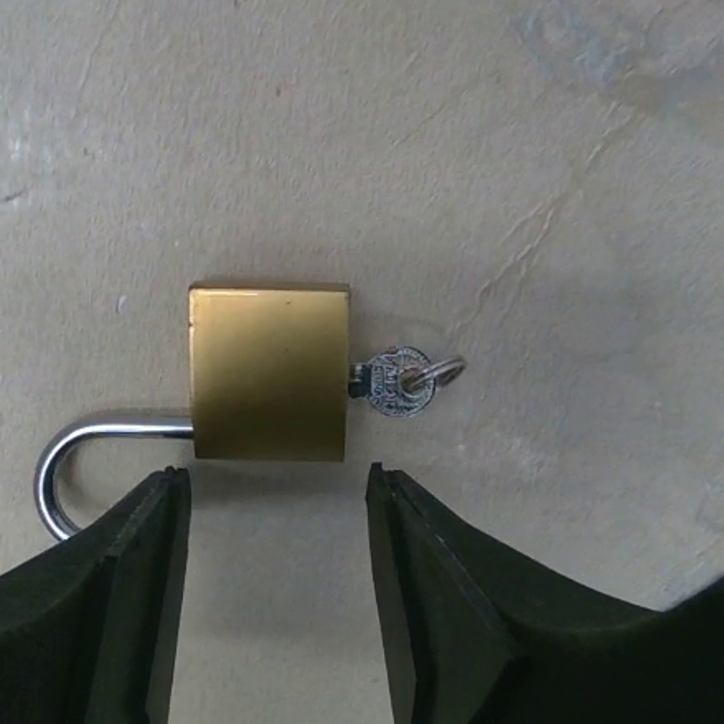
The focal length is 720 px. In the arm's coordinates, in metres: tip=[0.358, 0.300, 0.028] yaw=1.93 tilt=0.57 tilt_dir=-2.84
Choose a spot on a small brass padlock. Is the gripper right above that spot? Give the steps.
Small brass padlock: at (274, 378)
Spot straight below the gripper: (281, 473)
Offset right in the image ≈ -0.002 m
Offset up in the image ≈ 0.021 m
Image right, in the arm's axes = (cos(yaw), sin(yaw)) = (cos(1.93), sin(1.93)) = (-0.352, 0.936)
Image up, in the arm's axes = (-sin(yaw), cos(yaw)) = (-0.936, -0.352)
Move = offset right × image right + offset up × image up = -0.002 × (-0.352, 0.936) + 0.021 × (-0.936, -0.352) = (-0.019, -0.009) m
Goal = tip + move = (0.358, 0.300) + (-0.019, -0.009) = (0.339, 0.291) m
Length of the move = √((-0.019)² + (-0.009)²) = 0.021 m
Lined up (within 0.02 m)? 0.021 ≥ 0.02, so no
